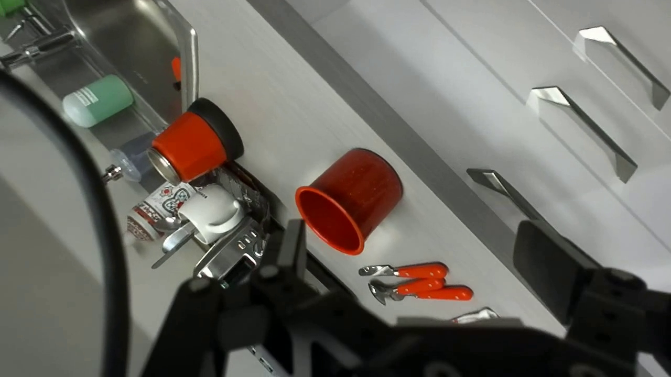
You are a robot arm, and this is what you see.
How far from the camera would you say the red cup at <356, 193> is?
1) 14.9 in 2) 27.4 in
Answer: 1
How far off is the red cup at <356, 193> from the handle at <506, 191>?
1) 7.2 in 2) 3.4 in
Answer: 1
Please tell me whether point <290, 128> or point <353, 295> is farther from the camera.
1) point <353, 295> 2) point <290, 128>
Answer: 1
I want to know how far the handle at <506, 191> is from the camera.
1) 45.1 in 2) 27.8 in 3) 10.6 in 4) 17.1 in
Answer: 4
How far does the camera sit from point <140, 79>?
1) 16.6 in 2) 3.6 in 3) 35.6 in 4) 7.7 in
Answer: 3
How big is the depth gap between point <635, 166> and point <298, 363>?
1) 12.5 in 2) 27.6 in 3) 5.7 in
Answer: 1
